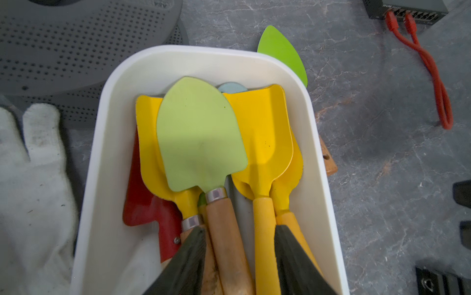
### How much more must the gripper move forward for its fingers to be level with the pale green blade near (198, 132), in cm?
About 7 centimeters.

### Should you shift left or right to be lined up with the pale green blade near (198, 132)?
left

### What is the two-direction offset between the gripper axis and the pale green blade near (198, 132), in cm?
Move 3 centimeters to the left and 3 centimeters up.

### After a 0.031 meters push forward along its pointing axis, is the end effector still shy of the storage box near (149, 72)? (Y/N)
Y.

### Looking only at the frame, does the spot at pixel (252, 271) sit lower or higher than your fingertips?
In the frame, the spot at pixel (252, 271) appears lower than the fingertips.

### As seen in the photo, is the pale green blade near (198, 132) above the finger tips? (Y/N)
Y.

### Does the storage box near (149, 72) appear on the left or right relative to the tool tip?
I'm going with left.

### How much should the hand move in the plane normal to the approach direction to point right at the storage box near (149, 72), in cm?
The alignment correction needed for the storage box near (149, 72) in the end effector's frame is 7 centimeters to the left and 8 centimeters up.

